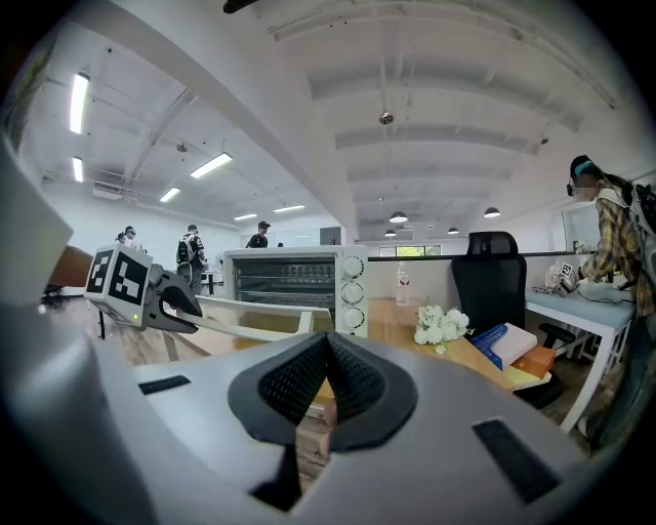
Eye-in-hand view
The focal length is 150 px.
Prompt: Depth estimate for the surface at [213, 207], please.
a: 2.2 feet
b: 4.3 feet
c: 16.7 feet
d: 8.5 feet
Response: c

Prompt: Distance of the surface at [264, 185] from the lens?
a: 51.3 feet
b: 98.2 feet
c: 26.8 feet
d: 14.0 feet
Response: d

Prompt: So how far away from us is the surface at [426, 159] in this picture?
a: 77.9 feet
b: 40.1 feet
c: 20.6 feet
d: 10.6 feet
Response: d

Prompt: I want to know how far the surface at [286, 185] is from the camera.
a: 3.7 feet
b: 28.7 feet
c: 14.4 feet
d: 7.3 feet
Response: c

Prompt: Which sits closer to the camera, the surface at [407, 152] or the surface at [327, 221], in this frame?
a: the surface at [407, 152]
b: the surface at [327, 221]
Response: a

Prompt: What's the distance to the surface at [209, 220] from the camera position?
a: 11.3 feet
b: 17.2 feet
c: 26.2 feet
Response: b

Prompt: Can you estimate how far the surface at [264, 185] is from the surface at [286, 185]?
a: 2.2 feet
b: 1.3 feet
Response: a

